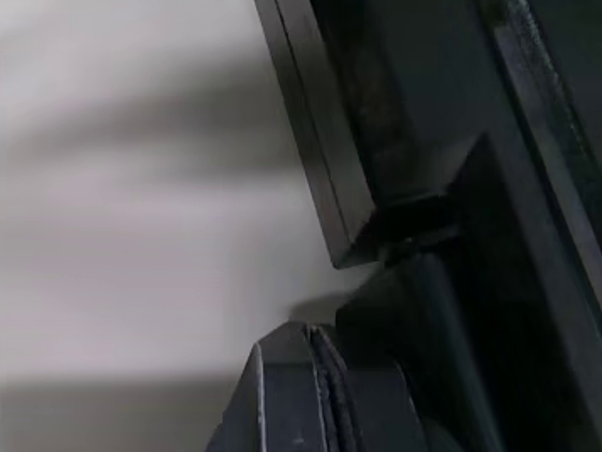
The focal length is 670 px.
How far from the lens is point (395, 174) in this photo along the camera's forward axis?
0.275ft

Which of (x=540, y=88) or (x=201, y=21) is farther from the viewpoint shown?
(x=201, y=21)

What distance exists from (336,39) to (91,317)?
55 mm

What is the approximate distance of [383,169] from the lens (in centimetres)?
8.4

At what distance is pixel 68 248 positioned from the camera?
10.4 cm

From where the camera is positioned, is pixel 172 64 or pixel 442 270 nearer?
pixel 442 270

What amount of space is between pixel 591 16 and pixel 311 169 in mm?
42

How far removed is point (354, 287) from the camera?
10.5 cm

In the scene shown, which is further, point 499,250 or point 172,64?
point 172,64

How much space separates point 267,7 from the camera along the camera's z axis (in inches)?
4.46

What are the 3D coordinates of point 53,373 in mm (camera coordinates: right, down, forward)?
(-38, 23, 98)

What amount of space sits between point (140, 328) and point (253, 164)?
0.109ft

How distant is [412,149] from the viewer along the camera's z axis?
0.08 metres

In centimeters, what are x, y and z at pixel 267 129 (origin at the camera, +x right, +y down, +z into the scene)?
(-0.6, -1.6, 11.5)

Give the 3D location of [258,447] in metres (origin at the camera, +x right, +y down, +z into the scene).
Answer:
(-0.004, 0.023, 0.067)

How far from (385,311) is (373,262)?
13 mm

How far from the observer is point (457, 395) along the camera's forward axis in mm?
78

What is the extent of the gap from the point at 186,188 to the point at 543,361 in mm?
61

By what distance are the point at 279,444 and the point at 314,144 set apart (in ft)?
0.17

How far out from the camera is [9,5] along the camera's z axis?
4.56 inches

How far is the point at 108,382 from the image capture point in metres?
0.10
